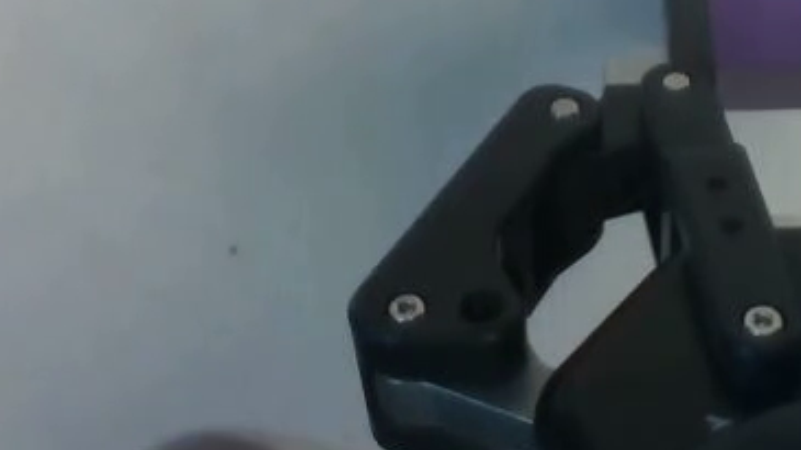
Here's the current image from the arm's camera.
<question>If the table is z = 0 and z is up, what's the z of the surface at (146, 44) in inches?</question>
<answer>0.0 inches</answer>
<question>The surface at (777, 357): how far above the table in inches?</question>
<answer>7.0 inches</answer>
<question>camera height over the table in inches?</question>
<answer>10.8 inches</answer>
